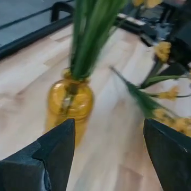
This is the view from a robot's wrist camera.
Give the lateral move that would center the gripper on the amber vase at x=70, y=103. Report lengths in inches. Count right as positive.
=> -1.5
How far forward until the jaws are level with the amber vase at x=70, y=103 (inches)?
=> 3.8
